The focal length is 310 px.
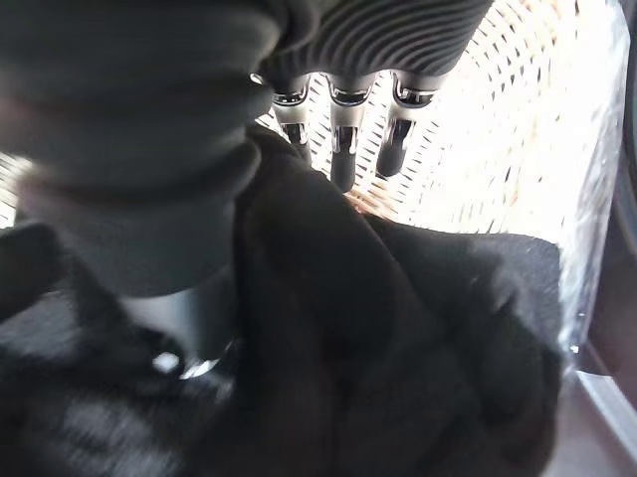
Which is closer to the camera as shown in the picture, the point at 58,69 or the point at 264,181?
the point at 58,69

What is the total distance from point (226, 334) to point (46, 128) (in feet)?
0.21

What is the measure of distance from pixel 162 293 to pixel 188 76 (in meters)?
0.05

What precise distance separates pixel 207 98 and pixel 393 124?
9.3cm

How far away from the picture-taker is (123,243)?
2.56 inches

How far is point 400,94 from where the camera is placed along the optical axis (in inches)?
4.30

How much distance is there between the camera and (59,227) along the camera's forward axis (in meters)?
0.06

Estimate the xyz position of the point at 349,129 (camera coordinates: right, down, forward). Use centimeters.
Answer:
(1.9, -5.2, 13.1)

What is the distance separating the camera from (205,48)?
0.149 ft

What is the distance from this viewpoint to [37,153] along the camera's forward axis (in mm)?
49

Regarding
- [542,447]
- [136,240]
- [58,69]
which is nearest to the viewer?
[58,69]

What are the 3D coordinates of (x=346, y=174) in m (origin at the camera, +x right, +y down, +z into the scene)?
(0.021, -0.038, 0.150)

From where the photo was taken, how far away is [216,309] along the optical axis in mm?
90

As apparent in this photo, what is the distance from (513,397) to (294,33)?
113mm

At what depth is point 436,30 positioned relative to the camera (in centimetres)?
7.4

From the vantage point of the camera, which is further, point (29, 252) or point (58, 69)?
point (29, 252)

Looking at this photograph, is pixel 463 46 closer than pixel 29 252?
Yes

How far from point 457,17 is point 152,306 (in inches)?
3.98

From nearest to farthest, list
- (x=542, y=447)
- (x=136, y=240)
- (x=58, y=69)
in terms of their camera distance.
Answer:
(x=58, y=69) < (x=136, y=240) < (x=542, y=447)

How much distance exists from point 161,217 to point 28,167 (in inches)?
1.07

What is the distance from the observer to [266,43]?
0.05m

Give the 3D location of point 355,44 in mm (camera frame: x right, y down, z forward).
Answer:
(13, -51, 77)

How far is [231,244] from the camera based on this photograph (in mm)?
82
